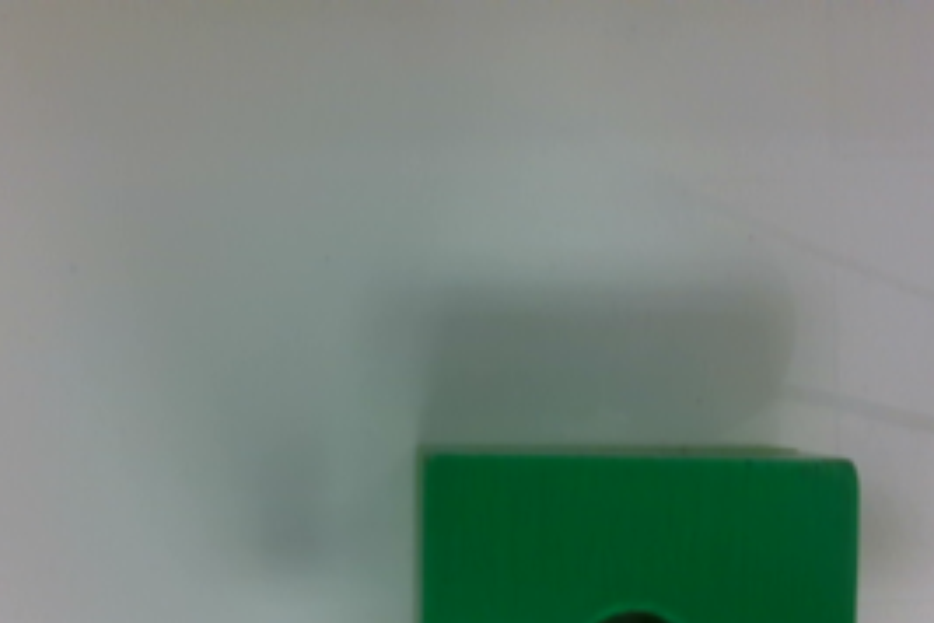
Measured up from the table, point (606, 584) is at 2.8 cm.
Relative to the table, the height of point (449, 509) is 2.8 cm.
